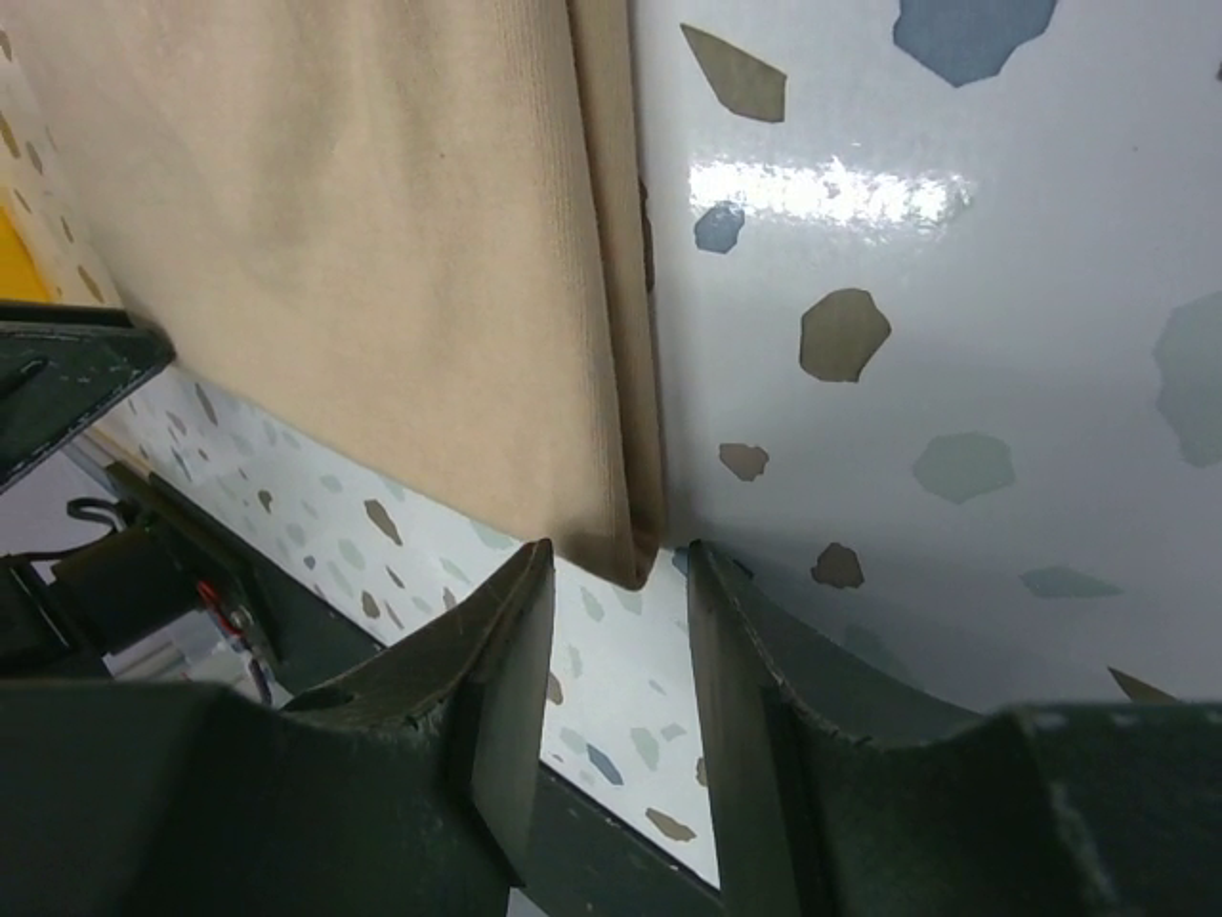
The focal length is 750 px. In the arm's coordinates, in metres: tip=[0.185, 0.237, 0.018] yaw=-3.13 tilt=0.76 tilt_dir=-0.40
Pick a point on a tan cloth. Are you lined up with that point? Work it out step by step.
Tan cloth: pixel (363, 201)
Going straight down, the gripper lands at: (622, 558)
Error right in the image ≈ -0.071 m
Error up in the image ≈ 0.058 m
Image right, in the arm's axes = (cos(yaw), sin(yaw)) = (cos(-3.13), sin(-3.13)) = (-1.000, -0.012)
Image up, in the arm's axes = (-sin(yaw), cos(yaw)) = (0.012, -1.000)
Move = error right · image right + error up · image up = -0.071 · (-1.000, -0.012) + 0.058 · (0.012, -1.000) = (0.072, -0.057) m
Goal = tip + move = (0.185, 0.237) + (0.072, -0.057) = (0.257, 0.180) m
Distance to move = √(0.072² + (-0.057)²) = 0.092 m
Lined up (within 0.02 m)? 0.092 ≥ 0.02, so no
